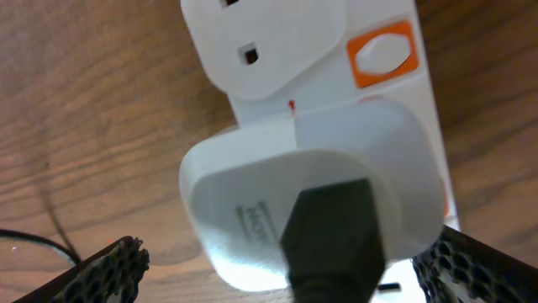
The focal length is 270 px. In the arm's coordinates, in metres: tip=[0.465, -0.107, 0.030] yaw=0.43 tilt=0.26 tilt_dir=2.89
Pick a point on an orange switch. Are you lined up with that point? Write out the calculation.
Orange switch: pixel (382, 55)
Going straight down, the gripper lands at: (265, 250)
Error right in the image ≈ 0.034 m
Error up in the image ≈ 0.065 m
Image right, in the arm's axes = (cos(yaw), sin(yaw)) = (cos(0.43), sin(0.43)) = (0.909, 0.417)
Image up, in the arm's axes = (-sin(yaw), cos(yaw)) = (-0.417, 0.909)
Move = error right × image right + error up × image up = 0.034 × (0.909, 0.417) + 0.065 × (-0.417, 0.909) = (0.004, 0.073) m
Target = tip + move = (0.465, -0.107) + (0.004, 0.073) = (0.469, -0.034) m
Distance to move = √(0.004² + 0.073²) = 0.073 m
Lined up (within 0.02 m)? 0.073 ≥ 0.02, so no
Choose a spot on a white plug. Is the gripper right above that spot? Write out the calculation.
White plug: pixel (244, 209)
Going straight down, the gripper lands at: (265, 250)
Error right in the image ≈ -0.002 m
Error up in the image ≈ 0.025 m
Image right, in the arm's axes = (cos(yaw), sin(yaw)) = (cos(0.43), sin(0.43)) = (0.909, 0.417)
Image up, in the arm's axes = (-sin(yaw), cos(yaw)) = (-0.417, 0.909)
Move = error right × image right + error up × image up = -0.002 × (0.909, 0.417) + 0.025 × (-0.417, 0.909) = (-0.012, 0.022) m
Target = tip + move = (0.465, -0.107) + (-0.012, 0.022) = (0.453, -0.085) m
Distance to move = √((-0.012)² + 0.022²) = 0.025 m
Lined up (within 0.02 m)? 0.025 ≥ 0.02, so no
